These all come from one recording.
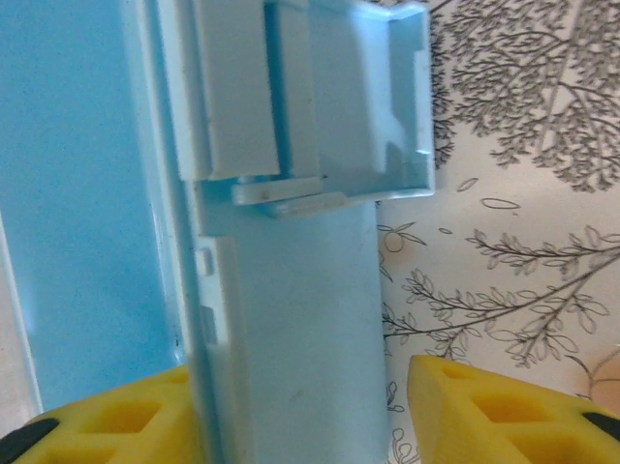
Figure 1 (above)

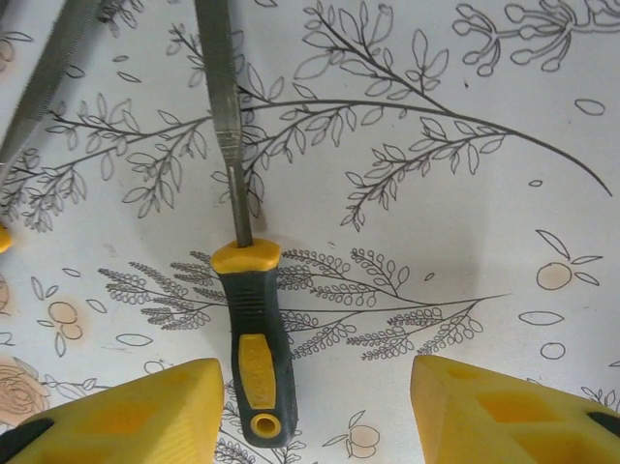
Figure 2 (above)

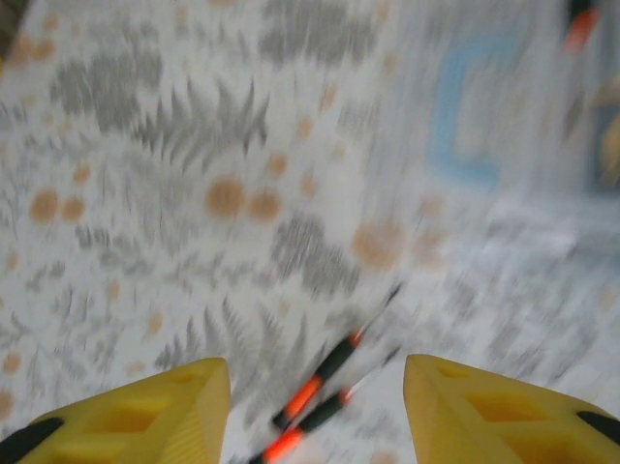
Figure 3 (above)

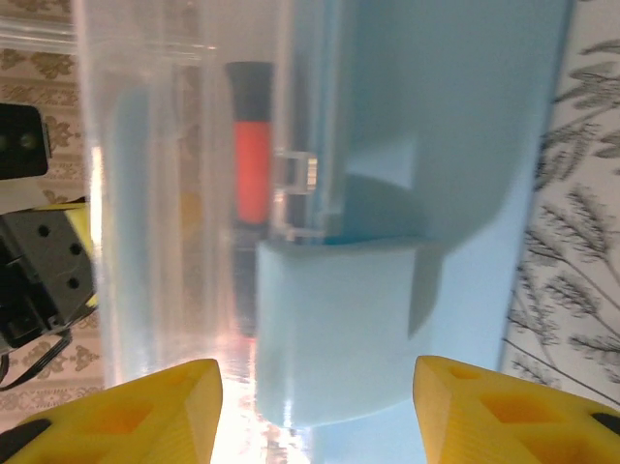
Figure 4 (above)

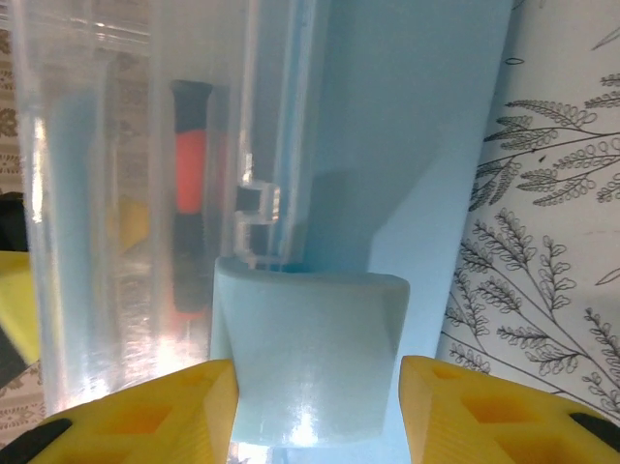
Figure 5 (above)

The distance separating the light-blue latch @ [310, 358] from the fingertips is 0.5 cm.
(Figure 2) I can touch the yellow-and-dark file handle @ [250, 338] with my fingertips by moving 1.8 cm to the left, 0.4 cm up and 0.9 cm forward.
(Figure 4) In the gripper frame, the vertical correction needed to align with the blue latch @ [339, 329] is 0.8 cm up.
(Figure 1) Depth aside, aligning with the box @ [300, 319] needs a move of 0.4 cm to the left and 1.3 cm up.
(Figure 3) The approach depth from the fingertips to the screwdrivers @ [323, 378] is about 14.2 cm.
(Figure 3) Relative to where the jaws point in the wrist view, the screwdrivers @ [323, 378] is 14.9 cm down.
